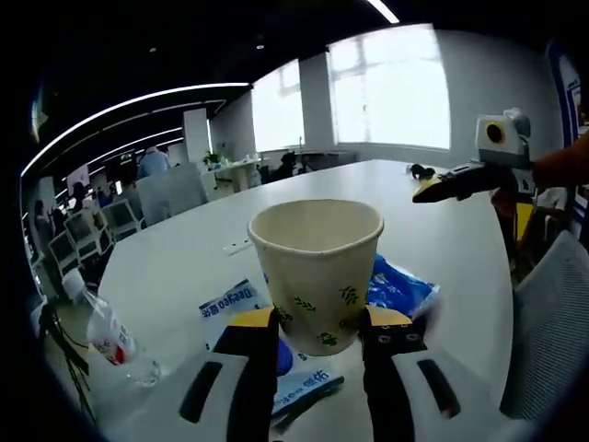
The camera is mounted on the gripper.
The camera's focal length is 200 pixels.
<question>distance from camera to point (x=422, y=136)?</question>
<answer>Around 75.2 inches.</answer>
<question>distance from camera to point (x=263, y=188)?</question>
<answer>Around 40.7 inches.</answer>
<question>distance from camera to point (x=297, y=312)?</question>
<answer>Around 3.3 inches.</answer>
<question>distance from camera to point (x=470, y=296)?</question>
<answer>Around 9.1 inches.</answer>
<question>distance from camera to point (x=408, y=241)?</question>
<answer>Around 16.3 inches.</answer>
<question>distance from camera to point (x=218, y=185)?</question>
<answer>Around 188.8 inches.</answer>
